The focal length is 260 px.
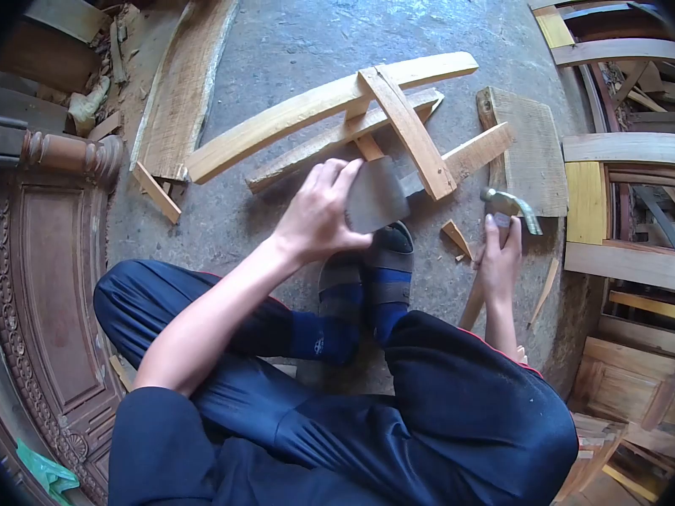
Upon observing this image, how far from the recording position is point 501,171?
1.718 feet

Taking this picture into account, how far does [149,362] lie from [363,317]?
398 millimetres

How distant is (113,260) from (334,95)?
69.2 cm

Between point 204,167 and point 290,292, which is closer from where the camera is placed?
point 204,167

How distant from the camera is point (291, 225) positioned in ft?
1.03

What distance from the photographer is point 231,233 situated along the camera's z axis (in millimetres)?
542

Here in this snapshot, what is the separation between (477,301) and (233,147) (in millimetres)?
446

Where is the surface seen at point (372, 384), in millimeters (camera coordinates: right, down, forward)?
(82, 320, 570)

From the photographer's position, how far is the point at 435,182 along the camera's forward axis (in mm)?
317

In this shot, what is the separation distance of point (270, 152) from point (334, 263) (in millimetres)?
285

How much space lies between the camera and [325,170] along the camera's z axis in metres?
0.31

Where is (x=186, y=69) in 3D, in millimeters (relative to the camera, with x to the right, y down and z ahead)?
(-408, -486, 473)

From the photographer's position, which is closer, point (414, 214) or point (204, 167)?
point (204, 167)

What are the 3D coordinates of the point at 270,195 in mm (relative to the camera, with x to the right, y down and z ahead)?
(-144, -123, 533)

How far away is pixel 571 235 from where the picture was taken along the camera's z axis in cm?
57.4

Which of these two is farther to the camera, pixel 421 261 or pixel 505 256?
pixel 421 261

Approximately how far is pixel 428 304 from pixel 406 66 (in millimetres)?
508

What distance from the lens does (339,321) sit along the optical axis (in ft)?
1.58

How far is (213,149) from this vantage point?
293 mm

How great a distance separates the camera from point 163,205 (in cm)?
50.9

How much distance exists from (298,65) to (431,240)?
543 millimetres

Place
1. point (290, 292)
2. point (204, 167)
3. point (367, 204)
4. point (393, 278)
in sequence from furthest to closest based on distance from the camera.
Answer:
point (290, 292), point (393, 278), point (367, 204), point (204, 167)

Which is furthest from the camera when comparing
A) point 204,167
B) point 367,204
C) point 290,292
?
point 290,292
